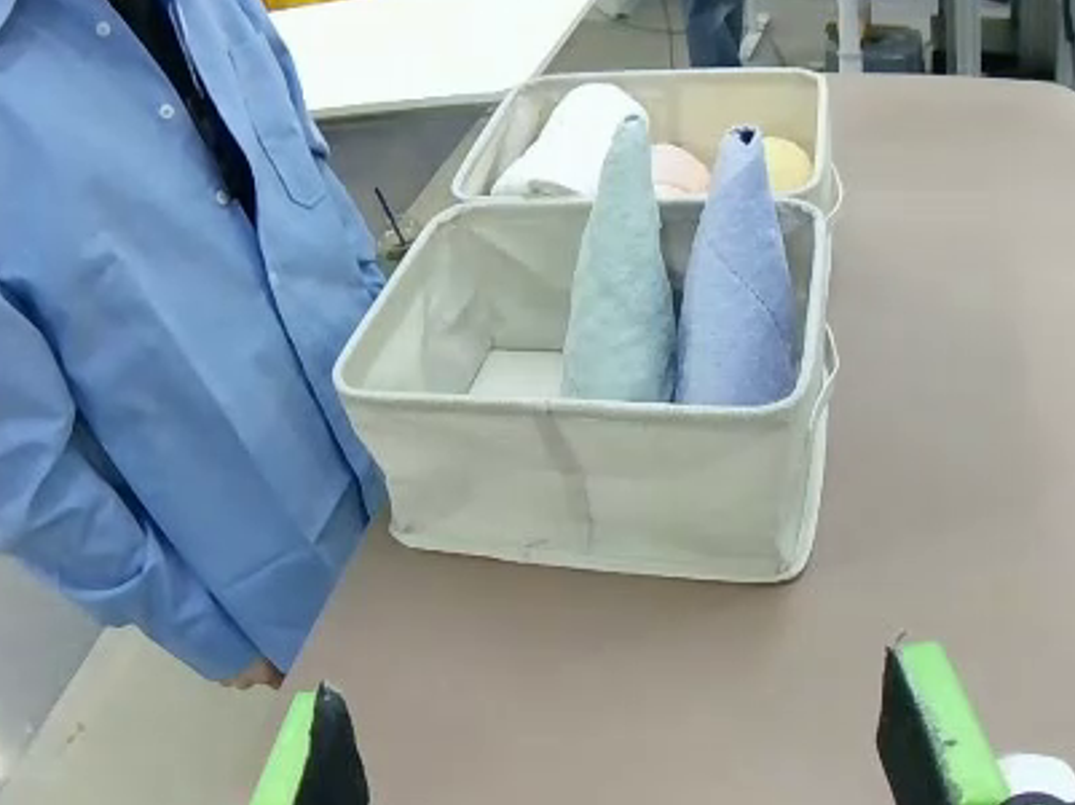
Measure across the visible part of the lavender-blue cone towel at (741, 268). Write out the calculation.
Physical size ≈ 6.0 cm
Edge pixels: (689, 266), (786, 270)
Apparent size = sqrt((786 - 689)^2 + (270 - 266)^2) = 97 px
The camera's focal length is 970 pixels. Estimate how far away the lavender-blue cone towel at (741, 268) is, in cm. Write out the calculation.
Depth = focal length * physical size / apparent size = 970 * 6.0 / 97 = 60.0 cm
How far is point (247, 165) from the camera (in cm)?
57.7
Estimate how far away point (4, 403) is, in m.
0.485
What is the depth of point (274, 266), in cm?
59.3
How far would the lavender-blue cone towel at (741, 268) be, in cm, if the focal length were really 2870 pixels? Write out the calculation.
Depth = focal length * physical size / apparent size = 2870 * 6.0 / 97 = 177.5 cm
